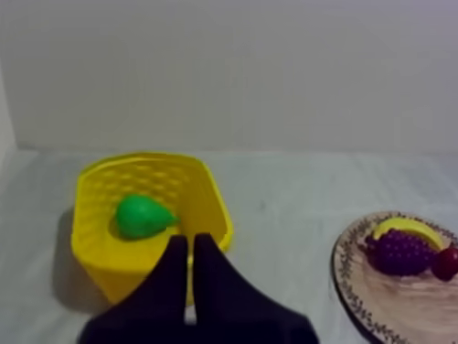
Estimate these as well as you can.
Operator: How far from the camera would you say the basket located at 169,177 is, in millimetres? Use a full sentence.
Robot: The estimated depth of the basket located at 169,177 from the camera is 573 millimetres.
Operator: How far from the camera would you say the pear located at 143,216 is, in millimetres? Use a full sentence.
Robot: The estimated depth of the pear located at 143,216 from the camera is 534 millimetres.
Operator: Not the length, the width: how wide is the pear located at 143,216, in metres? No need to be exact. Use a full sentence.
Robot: The breadth of the pear located at 143,216 is about 0.08 metres.
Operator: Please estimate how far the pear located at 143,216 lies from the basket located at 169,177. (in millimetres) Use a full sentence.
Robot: The basket located at 169,177 lies at a distance from the pear located at 143,216 of about 80 millimetres.
